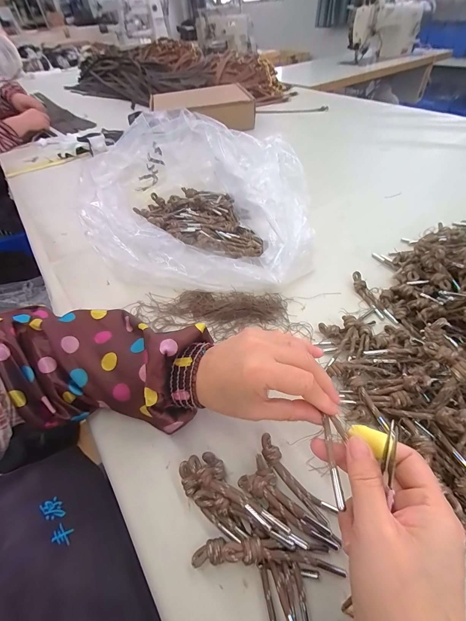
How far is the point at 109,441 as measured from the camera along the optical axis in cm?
28.4

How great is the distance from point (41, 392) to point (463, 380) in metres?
0.396

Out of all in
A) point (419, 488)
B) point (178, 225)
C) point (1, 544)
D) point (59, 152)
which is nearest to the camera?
point (419, 488)

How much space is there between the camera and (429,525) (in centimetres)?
15.2

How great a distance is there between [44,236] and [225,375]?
0.553m

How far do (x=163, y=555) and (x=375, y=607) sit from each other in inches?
6.44

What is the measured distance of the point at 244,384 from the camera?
0.210 metres

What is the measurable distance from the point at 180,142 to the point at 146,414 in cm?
51.2

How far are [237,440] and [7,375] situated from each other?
230mm

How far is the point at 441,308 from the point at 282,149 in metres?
0.450

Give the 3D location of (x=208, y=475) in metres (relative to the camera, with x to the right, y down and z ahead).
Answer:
(-0.021, 0.141, 0.237)

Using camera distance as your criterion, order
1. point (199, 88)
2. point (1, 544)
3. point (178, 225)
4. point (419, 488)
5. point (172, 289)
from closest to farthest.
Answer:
1. point (419, 488)
2. point (1, 544)
3. point (172, 289)
4. point (178, 225)
5. point (199, 88)

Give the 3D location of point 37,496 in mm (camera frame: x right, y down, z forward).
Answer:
(-164, 156, 234)

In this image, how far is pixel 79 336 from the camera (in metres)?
0.284

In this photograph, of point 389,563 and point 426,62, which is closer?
point 389,563

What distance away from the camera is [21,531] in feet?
0.689

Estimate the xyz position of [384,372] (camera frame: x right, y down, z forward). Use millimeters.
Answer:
(162, 66, 299)

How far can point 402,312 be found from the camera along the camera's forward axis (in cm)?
36.4

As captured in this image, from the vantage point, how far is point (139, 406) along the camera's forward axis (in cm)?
27.0

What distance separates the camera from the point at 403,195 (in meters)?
0.586

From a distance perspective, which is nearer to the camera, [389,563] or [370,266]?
[389,563]

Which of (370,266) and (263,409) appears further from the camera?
(370,266)

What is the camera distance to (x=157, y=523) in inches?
9.51
